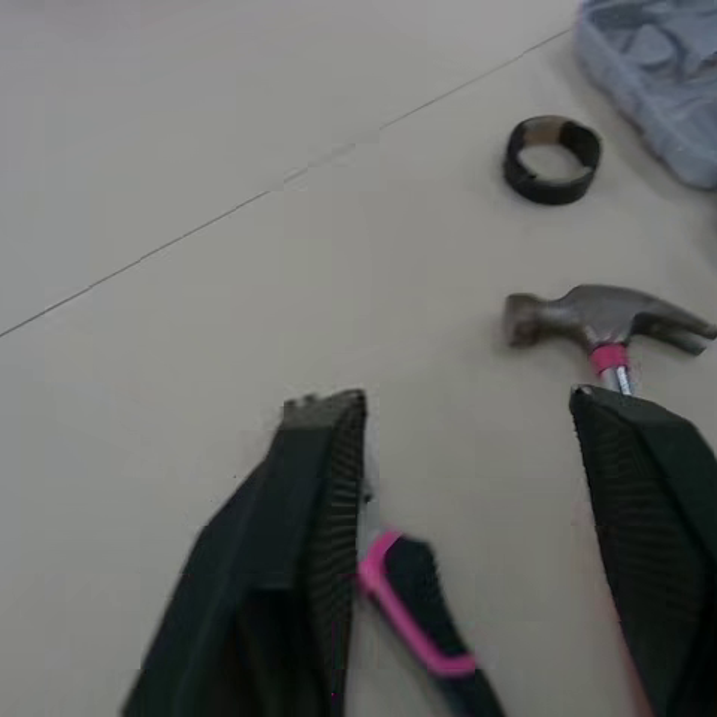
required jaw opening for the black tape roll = 4.2cm
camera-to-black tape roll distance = 27.2cm
